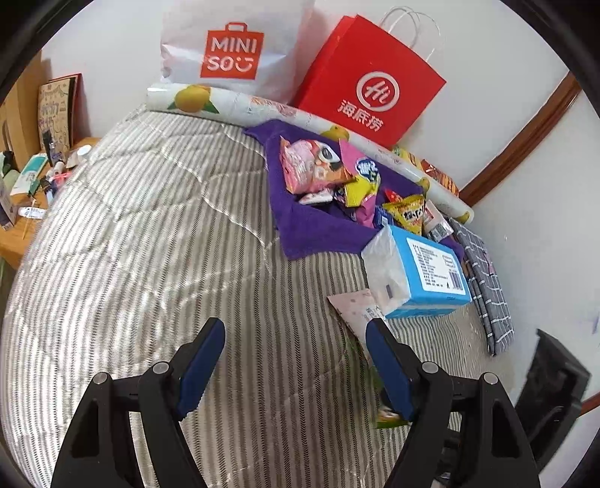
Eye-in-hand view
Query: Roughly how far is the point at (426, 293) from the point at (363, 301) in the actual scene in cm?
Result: 6.8
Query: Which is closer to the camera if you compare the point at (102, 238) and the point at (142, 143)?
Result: point at (102, 238)
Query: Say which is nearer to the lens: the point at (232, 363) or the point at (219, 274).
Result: point at (232, 363)
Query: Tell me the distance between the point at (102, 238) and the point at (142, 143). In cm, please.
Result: 15.7
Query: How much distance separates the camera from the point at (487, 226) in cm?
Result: 60.3
